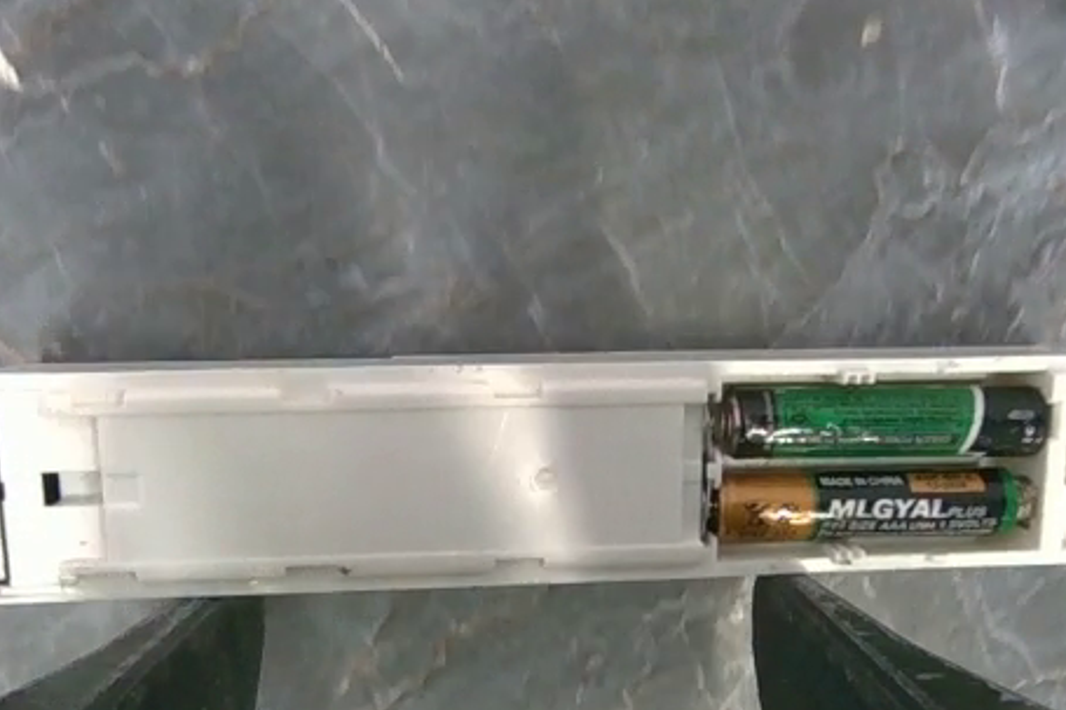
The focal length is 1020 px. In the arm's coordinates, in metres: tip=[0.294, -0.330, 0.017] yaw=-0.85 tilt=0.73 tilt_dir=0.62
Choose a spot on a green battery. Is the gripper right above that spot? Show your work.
Green battery: at (879, 413)
Spot straight below the gripper: (500, 580)
Error right in the picture ≈ 0.048 m
Error up in the picture ≈ 0.027 m
Picture right, in the arm's axes = (cos(yaw), sin(yaw)) = (cos(-0.85), sin(-0.85)) = (0.660, -0.751)
Picture up, in the arm's axes = (-sin(yaw), cos(yaw)) = (0.751, 0.660)
Move = error right * picture right + error up * picture up = 0.048 * (0.660, -0.751) + 0.027 * (0.751, 0.660) = (0.052, -0.018) m
New position = tip + move = (0.294, -0.330) + (0.052, -0.018) = (0.346, -0.348) m
Distance to move = sqrt(0.052^2 + (-0.018)^2) = 0.055 m
Lined up (within 0.02 m)? 0.055 >= 0.02, so no
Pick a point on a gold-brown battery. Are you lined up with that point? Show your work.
Gold-brown battery: at (868, 504)
Spot straight below the gripper: (500, 580)
Error right in the picture ≈ 0.047 m
Error up in the picture ≈ 0.016 m
Picture right, in the arm's axes = (cos(yaw), sin(yaw)) = (cos(-0.85), sin(-0.85)) = (0.660, -0.751)
Picture up, in the arm's axes = (-sin(yaw), cos(yaw)) = (0.751, 0.660)
Move = error right * picture right + error up * picture up = 0.047 * (0.660, -0.751) + 0.016 * (0.751, 0.660) = (0.043, -0.025) m
New position = tip + move = (0.294, -0.330) + (0.043, -0.025) = (0.337, -0.355) m
Distance to move = sqrt(0.043^2 + (-0.025)^2) = 0.050 m
Lined up (within 0.02 m)? 0.050 >= 0.02, so no
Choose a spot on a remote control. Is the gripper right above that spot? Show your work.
Remote control: at (352, 476)
Spot straight below the gripper: (500, 580)
Error right in the picture ≈ -0.020 m
Error up in the picture ≈ 0.021 m
Picture right, in the arm's axes = (cos(yaw), sin(yaw)) = (cos(-0.85), sin(-0.85)) = (0.660, -0.751)
Picture up, in the arm's axes = (-sin(yaw), cos(yaw)) = (0.751, 0.660)
Move = error right * picture right + error up * picture up = -0.020 * (0.660, -0.751) + 0.021 * (0.751, 0.660) = (0.003, 0.029) m
New position = tip + move = (0.294, -0.330) + (0.003, 0.029) = (0.297, -0.301) m
Distance to move = sqrt(0.003^2 + 0.029^2) = 0.029 m
Lined up (within 0.02 m)? 0.029 >= 0.02, so no
